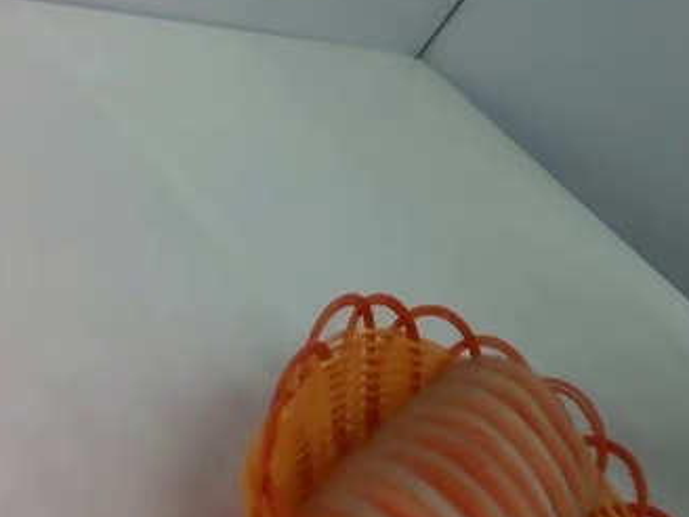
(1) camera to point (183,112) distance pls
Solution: By my estimate, point (183,112) is 22.2in from the camera.
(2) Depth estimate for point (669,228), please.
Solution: The picture puts point (669,228) at a depth of 33.6in.
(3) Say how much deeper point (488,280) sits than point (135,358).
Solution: From the viewpoint, point (488,280) is farther than point (135,358) by approximately 9.3in.
